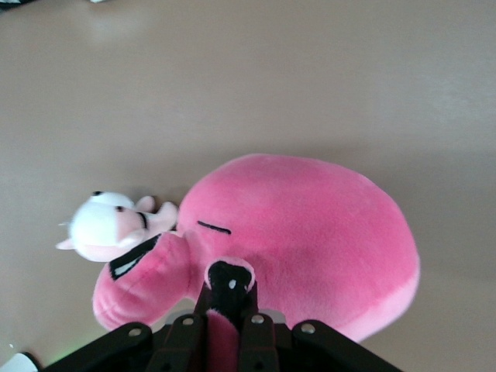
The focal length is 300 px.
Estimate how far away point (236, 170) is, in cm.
22.3
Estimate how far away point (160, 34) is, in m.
0.515
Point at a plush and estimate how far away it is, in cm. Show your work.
Location: (324, 238)
Opposite edges: (148, 239), (416, 252)
Apparent size = sqrt((416 - 148)^2 + (252 - 239)^2) = 268 px
Actual size: about 17.4 cm
Depth = focal length * actual size / apparent size = 300 * 17.4 / 268 = 19.5 cm
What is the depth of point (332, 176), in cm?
21.5
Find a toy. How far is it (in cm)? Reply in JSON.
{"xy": [109, 226], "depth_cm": 44.4}
